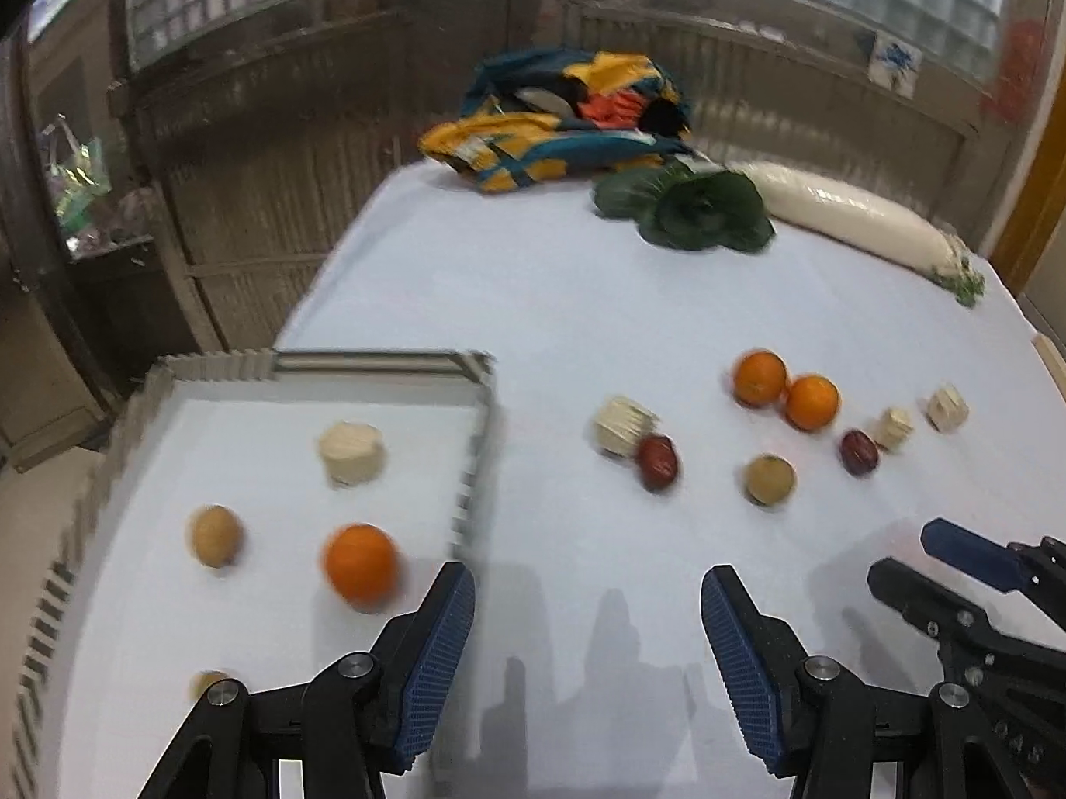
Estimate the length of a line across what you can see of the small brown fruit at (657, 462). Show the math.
Physical size ≈ 2.7 cm
Opposite edges: (651, 435), (664, 490)
Size in pixels = sqrt((664 - 651)^2 + (490 - 435)^2) = 57 px
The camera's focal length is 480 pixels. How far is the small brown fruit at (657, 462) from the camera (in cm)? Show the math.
Distance from the camera = focal length * physical size / size in pixels = 480 * 2.7 / 57 = 22.7 cm
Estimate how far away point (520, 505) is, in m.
0.22
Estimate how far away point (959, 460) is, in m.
0.26
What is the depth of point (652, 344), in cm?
29.3
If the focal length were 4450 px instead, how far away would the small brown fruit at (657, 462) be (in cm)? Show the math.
Distance from the camera = focal length * physical size / size in pixels = 4450 * 2.7 / 57 = 210.8 cm
